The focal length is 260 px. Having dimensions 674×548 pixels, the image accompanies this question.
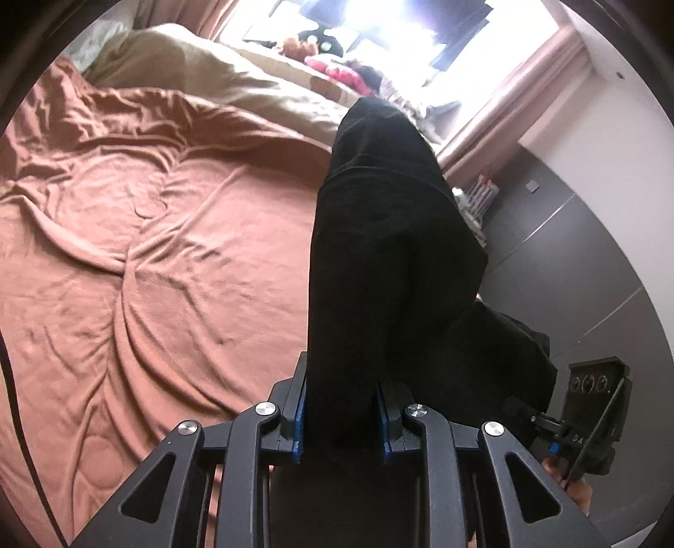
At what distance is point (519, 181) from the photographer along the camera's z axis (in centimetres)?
132.9

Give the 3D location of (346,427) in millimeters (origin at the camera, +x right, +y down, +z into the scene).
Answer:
(3, 50, 86)

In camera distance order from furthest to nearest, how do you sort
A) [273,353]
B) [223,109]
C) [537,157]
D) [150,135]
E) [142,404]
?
[537,157]
[223,109]
[150,135]
[273,353]
[142,404]

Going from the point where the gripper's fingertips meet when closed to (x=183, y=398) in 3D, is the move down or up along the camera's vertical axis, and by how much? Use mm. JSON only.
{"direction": "down", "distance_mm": 71}

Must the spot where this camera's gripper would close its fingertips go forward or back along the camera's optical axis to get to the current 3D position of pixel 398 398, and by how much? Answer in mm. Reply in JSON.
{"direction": "back", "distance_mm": 45}

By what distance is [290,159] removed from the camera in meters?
0.547

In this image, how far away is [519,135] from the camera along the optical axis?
1.198 m

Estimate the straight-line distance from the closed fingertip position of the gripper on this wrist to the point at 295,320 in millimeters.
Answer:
227

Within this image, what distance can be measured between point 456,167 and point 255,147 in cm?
129.6

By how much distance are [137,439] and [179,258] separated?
23.2 centimetres

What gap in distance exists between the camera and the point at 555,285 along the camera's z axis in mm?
1077

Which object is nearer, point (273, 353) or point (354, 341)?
point (354, 341)

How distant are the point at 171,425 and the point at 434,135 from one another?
2009 mm

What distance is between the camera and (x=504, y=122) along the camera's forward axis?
3.564 feet

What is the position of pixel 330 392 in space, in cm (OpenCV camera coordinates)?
(-0.3, 3.6, 8.8)

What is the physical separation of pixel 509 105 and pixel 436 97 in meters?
0.604

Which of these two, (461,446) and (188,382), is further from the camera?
(188,382)

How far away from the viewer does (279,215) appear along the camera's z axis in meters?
0.467

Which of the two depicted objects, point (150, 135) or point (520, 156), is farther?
point (520, 156)

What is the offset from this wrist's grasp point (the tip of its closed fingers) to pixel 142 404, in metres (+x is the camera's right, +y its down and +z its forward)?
(-0.182, 0.070, 0.043)

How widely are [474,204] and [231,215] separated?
61.16 inches

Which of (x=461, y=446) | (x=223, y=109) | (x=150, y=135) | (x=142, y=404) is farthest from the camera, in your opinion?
(x=223, y=109)

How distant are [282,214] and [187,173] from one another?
0.213 metres

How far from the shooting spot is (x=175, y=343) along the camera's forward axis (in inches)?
9.42

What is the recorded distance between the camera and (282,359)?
0.995ft

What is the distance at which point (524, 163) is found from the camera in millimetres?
1290

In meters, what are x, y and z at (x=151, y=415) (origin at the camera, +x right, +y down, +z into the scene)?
(-0.172, 0.114, 0.173)
